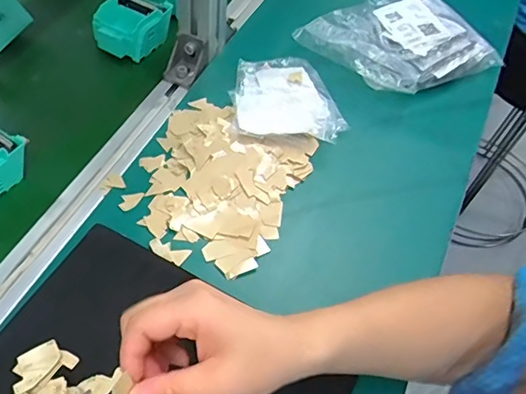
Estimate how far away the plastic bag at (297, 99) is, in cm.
53.8
